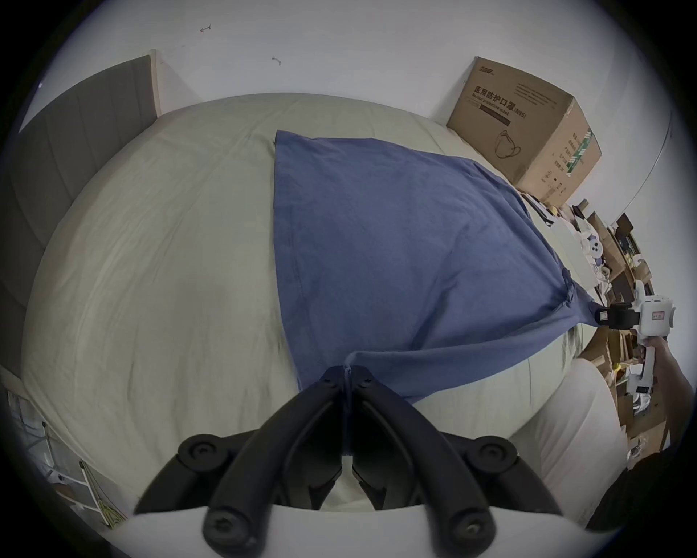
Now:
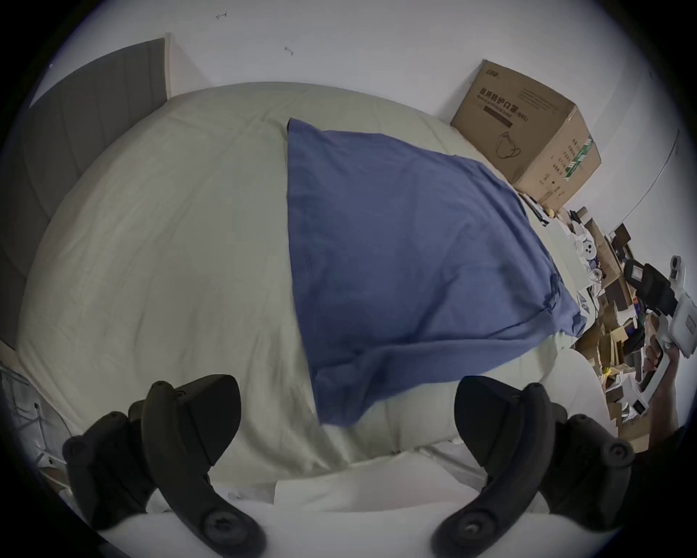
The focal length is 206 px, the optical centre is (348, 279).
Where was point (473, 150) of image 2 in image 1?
[471, 151]
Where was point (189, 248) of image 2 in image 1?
[172, 279]
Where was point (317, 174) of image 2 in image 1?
[305, 189]
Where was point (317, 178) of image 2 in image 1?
[305, 193]
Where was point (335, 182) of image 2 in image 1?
[325, 196]
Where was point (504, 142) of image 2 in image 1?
[503, 141]
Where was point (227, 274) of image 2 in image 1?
[210, 309]
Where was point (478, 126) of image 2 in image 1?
[474, 125]
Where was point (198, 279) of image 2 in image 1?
[180, 315]
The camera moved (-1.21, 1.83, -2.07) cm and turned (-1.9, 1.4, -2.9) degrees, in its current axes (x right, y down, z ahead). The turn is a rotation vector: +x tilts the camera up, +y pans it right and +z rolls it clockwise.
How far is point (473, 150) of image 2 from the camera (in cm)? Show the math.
Same point in image 1: (471, 151)
Lens distortion: too large to triangulate
Depth by eye: about 65.4 cm
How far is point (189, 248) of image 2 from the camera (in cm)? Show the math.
Same point in image 1: (172, 279)
Lens distortion: too large to triangulate
Depth by eye: about 16.7 cm
